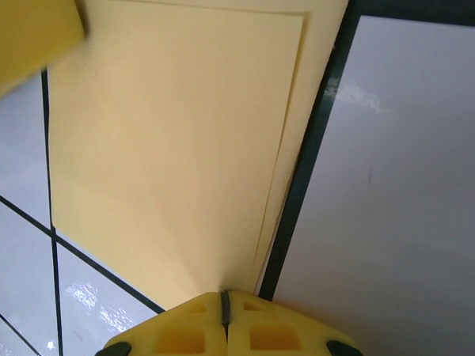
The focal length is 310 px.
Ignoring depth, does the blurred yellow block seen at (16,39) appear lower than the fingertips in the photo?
no
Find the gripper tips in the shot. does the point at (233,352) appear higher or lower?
lower
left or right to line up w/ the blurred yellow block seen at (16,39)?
left
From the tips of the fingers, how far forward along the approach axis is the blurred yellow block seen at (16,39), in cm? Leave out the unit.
2.1
